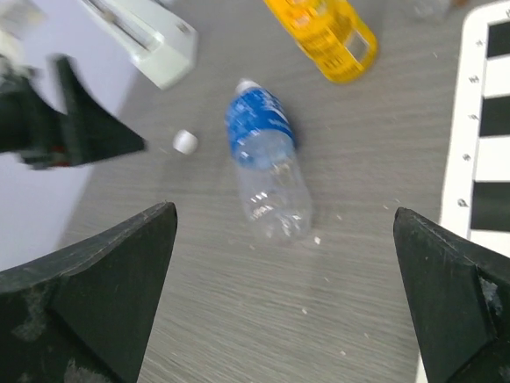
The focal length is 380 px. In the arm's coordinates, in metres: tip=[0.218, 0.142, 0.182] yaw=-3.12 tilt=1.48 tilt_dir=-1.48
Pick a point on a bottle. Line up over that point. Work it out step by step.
Bottle: pixel (273, 191)
Spot straight below the gripper: (438, 304)
Error right in the image ~ -0.121 m
Error up in the image ~ 0.117 m
Image right, in the arm's axes = (cos(yaw), sin(yaw)) = (cos(-3.12), sin(-3.12)) = (-1.000, -0.022)
Image up, in the arm's axes = (-sin(yaw), cos(yaw)) = (0.022, -1.000)
Move = error right * image right + error up * image up = -0.121 * (-1.000, -0.022) + 0.117 * (0.022, -1.000) = (0.124, -0.114) m
Goal = tip + move = (0.218, 0.142) + (0.124, -0.114) = (0.342, 0.028) m
Length of the move = sqrt(0.124**2 + (-0.114)**2) = 0.168 m
Lined up before the move (within 0.02 m)? 0.168 >= 0.02, so no
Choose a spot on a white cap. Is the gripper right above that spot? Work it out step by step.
White cap: pixel (185, 140)
Spot straight below the gripper: (438, 304)
Error right in the image ~ -0.296 m
Error up in the image ~ 0.267 m
Image right, in the arm's axes = (cos(yaw), sin(yaw)) = (cos(-3.12), sin(-3.12)) = (-1.000, -0.022)
Image up, in the arm's axes = (-sin(yaw), cos(yaw)) = (0.022, -1.000)
Move = error right * image right + error up * image up = -0.296 * (-1.000, -0.022) + 0.267 * (0.022, -1.000) = (0.302, -0.260) m
Goal = tip + move = (0.218, 0.142) + (0.302, -0.260) = (0.520, -0.118) m
Length of the move = sqrt(0.302**2 + (-0.260)**2) = 0.399 m
Lined up (within 0.02 m)? 0.399 >= 0.02, so no
